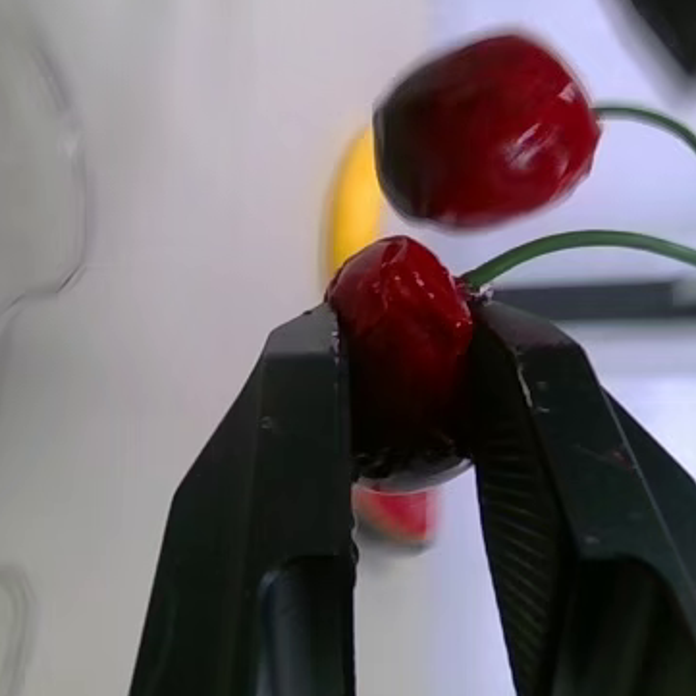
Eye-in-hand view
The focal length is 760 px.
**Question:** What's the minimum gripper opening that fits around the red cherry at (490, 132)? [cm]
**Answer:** The true width of the red cherry at (490, 132) is 3.0 cm.

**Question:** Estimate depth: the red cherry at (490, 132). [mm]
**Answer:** From where the picture was taken, the red cherry at (490, 132) is about 95 mm away.

